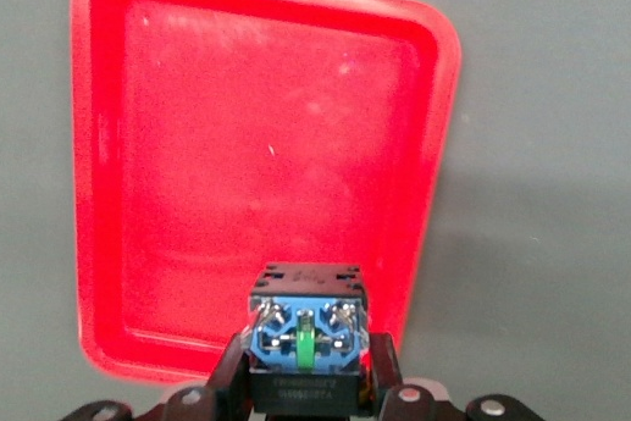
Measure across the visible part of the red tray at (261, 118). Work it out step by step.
True span ~ 26.5 cm
Edges: (75, 159), (427, 213)
Apparent span = sqrt((427 - 75)**2 + (213 - 159)**2) = 356 px
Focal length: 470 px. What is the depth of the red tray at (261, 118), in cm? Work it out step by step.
Depth = focal length * true span / apparent span = 470 * 26.5 / 356 = 35.0 cm
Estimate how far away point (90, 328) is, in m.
0.390
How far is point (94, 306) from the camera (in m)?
0.385
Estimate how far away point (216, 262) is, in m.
0.389
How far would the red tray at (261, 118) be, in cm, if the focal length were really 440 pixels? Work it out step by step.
Depth = focal length * true span / apparent span = 440 * 26.5 / 356 = 32.8 cm
